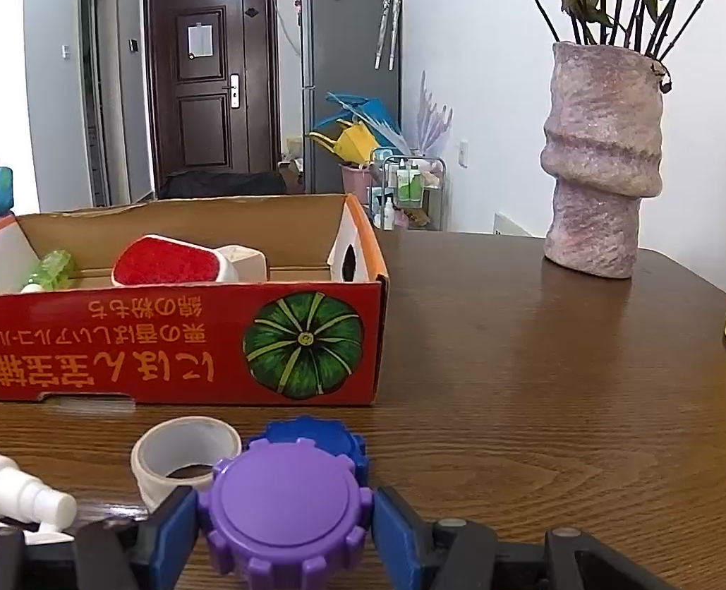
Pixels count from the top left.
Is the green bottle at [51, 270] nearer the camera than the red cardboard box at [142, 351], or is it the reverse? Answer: The closer one is the red cardboard box.
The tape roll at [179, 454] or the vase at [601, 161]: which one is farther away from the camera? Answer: My answer is the vase.
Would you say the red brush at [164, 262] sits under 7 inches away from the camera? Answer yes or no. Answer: No.
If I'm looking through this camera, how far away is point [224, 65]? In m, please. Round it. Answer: I'd say 4.26 meters.
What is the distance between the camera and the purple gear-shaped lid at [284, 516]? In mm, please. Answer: Around 120 millimeters.
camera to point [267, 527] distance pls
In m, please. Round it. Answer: I'd say 0.12 meters.
